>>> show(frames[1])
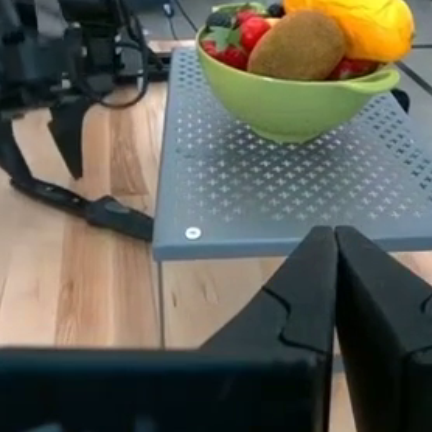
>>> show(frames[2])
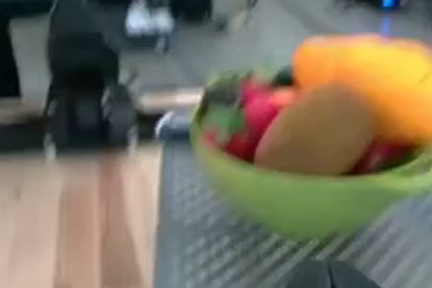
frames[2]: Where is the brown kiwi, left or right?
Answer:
Right.
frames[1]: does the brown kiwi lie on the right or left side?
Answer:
Right.
